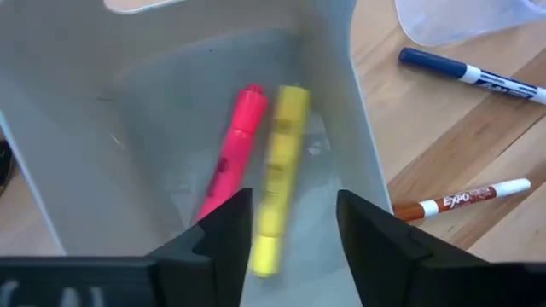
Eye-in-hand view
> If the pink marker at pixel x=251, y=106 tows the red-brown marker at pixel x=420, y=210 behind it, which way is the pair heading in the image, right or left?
left
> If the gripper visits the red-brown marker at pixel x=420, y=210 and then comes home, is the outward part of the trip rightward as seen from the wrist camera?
yes
